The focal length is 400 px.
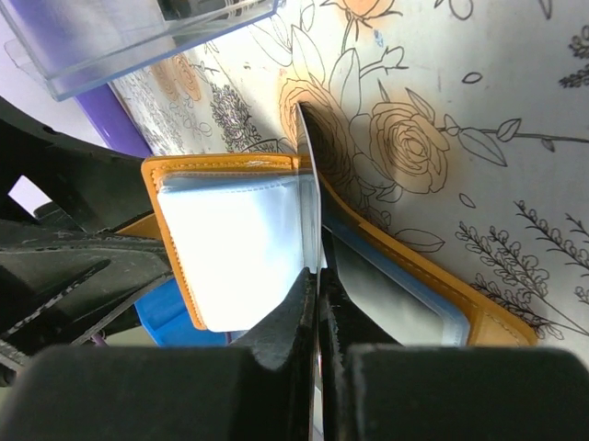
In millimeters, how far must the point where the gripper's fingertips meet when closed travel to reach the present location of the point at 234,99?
84

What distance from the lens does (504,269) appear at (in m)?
0.094

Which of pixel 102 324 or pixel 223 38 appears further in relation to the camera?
pixel 102 324

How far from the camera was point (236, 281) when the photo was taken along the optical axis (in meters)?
0.157

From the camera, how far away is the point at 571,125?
64mm

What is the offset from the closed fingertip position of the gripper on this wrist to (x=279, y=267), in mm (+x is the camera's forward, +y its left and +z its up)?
(6, 15, 2)

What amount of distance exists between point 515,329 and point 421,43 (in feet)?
0.241

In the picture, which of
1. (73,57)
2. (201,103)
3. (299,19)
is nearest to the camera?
(73,57)

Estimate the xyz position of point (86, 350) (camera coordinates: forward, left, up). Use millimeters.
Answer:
(35, 18, -11)

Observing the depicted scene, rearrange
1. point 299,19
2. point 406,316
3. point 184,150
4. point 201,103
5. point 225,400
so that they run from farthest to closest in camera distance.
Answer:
1. point 184,150
2. point 201,103
3. point 406,316
4. point 299,19
5. point 225,400

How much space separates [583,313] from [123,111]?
1.310 feet

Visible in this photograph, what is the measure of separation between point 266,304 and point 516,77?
0.122 meters

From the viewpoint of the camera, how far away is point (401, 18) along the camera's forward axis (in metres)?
0.082

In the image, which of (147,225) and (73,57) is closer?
(73,57)

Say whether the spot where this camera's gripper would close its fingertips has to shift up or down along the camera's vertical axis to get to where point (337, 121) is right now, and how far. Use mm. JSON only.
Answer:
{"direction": "up", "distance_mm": 50}

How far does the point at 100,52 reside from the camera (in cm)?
9.0

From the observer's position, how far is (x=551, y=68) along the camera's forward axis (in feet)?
0.204

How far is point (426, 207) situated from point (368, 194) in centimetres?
2.4

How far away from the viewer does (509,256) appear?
0.091m

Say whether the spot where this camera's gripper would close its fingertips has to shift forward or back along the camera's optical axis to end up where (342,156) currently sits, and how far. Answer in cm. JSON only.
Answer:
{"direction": "back", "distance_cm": 2.2}

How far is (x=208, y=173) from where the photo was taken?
13.8cm

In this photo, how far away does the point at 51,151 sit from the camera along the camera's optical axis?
224mm

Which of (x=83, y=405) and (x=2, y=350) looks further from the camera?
(x=2, y=350)

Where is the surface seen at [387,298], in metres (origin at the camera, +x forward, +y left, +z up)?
(0.138, -0.033, -0.027)

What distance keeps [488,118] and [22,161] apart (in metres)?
0.238

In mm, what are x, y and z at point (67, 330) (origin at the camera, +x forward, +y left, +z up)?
(189, 104, -51)

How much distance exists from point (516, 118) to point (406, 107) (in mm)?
28
